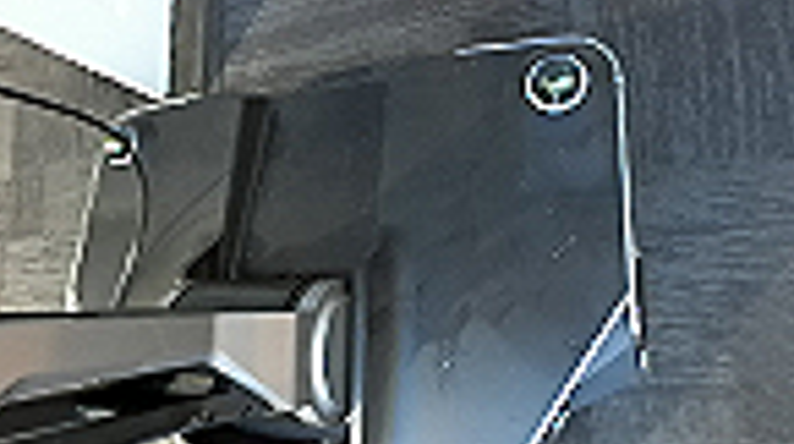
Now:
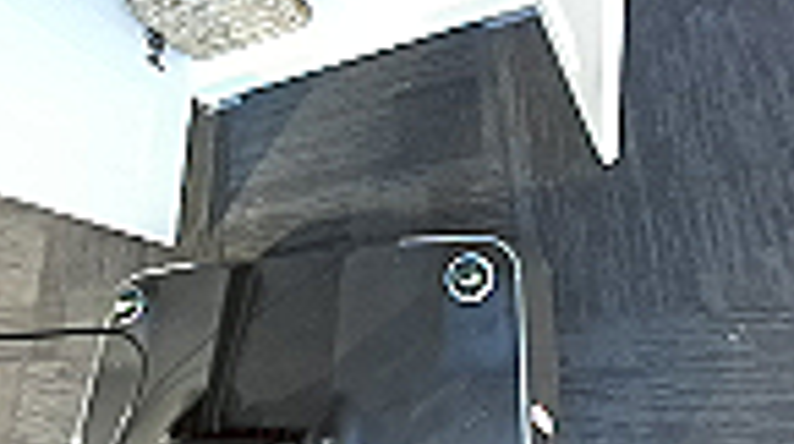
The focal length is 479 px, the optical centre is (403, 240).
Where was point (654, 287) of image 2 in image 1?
[737, 132]
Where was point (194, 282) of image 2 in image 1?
[199, 114]
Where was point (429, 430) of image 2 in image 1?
[506, 261]
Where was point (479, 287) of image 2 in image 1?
[569, 93]
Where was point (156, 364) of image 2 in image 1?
[157, 212]
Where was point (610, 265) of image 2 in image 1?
[686, 110]
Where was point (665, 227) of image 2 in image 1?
[756, 62]
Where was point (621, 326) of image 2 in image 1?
[695, 177]
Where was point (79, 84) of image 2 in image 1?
out of view
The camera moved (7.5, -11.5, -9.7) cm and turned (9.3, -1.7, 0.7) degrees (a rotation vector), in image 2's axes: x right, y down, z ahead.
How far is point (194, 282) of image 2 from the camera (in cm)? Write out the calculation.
Same point in image 1: (199, 114)
Lens distortion: small
With the camera's turn undone = (199, 114) rotated by (-9.3, 1.7, -0.7) degrees = (220, 198)
Shift in y = 198 − 282 = -84 px
Pixels from centre = 198 − 240 = -42 px
Depth = (focal length × move down − pixels from centre × move ahead) ÷ shift = (479 × (-11.5) − (-42) × (-9.7)) ÷ (-84) = (-5508.5 − 407.4) ÷ (-84) = -5915.9 ÷ (-84) = 70.4 cm
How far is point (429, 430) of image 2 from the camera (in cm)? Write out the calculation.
Same point in image 1: (506, 261)
Lens distortion: small
With the camera's turn undone = (506, 261) rotated by (-9.3, 1.7, -0.7) degrees = (524, 339)
Shift in x = 524 − 429 = 95 px
Pixels from centre = 524 − 403 = 121 px
Depth = (focal length × move right − pixels from centre × move ahead) ÷ shift = (479 × 7.5 − 121 × (-9.7)) ÷ 95 = (3592.5 − (-1173.7)) ÷ 95 = 4766.2 ÷ 95 = 50.2 cm
